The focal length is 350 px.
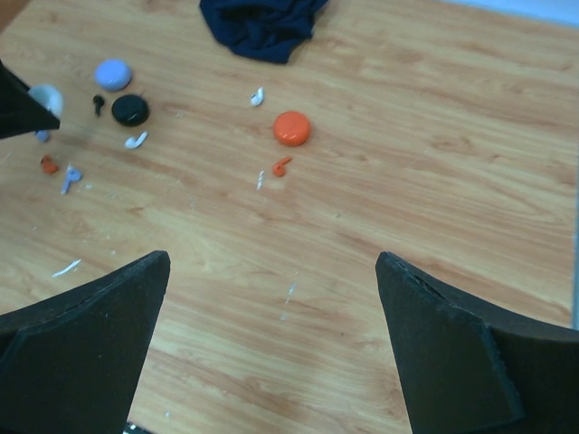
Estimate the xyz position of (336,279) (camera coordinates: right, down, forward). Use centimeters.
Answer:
(5.5, 7.3, 39.4)

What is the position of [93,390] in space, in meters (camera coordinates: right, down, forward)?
(-0.052, 0.047, 0.093)

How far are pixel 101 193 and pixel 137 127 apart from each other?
4.14 inches

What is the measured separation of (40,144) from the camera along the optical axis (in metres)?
0.48

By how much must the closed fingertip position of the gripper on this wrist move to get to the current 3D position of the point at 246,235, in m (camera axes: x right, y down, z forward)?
(-0.041, 0.005, 0.268)

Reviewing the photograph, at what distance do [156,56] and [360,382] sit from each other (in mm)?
526

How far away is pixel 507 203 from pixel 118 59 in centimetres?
58.4

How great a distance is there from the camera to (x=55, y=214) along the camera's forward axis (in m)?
0.43

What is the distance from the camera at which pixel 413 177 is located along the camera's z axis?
44.3 cm

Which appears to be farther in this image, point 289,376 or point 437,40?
point 437,40

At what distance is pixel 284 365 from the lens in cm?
36.0

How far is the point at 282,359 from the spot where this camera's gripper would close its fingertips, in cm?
25.0

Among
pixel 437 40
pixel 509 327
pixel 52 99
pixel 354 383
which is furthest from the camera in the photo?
pixel 437 40

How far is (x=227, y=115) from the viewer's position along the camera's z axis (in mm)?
487

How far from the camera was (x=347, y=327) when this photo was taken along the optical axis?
0.37m

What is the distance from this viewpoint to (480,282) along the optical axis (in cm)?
38.9

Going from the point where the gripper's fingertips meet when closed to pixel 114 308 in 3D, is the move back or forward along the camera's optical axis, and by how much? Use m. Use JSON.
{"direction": "back", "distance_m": 0.045}

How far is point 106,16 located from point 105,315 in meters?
0.64

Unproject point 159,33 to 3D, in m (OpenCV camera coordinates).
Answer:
(-0.202, -0.287, 0.554)

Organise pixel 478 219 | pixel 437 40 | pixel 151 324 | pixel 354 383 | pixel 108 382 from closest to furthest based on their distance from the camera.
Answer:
pixel 108 382 < pixel 151 324 < pixel 354 383 < pixel 478 219 < pixel 437 40

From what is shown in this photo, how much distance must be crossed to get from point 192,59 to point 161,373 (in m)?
0.43

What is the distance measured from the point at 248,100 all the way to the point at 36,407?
1.540 ft

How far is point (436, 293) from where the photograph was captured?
0.10 m

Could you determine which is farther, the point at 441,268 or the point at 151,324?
the point at 441,268

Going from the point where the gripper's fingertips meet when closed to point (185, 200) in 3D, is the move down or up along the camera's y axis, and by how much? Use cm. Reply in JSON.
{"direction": "up", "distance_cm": 3.7}

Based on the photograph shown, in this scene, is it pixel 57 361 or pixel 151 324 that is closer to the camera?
pixel 57 361

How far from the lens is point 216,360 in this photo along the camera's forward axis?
0.36 meters
